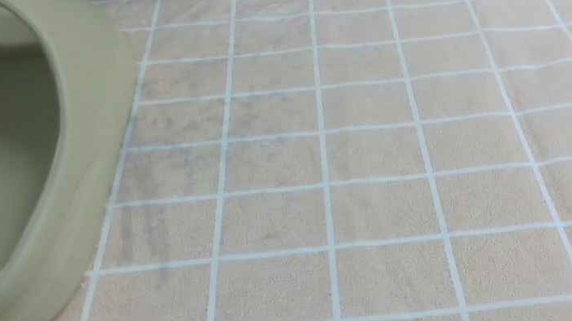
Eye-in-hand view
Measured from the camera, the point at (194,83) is 41.4 cm away.
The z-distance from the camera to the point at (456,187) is 32.3 cm.
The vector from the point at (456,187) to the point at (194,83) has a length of 16.4 cm.
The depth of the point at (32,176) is 33.6 cm.
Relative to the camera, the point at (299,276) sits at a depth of 29.5 cm.
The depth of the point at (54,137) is 34.9 cm.
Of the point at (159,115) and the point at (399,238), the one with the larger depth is the point at (159,115).
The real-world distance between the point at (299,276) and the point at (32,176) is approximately 12.8 cm.
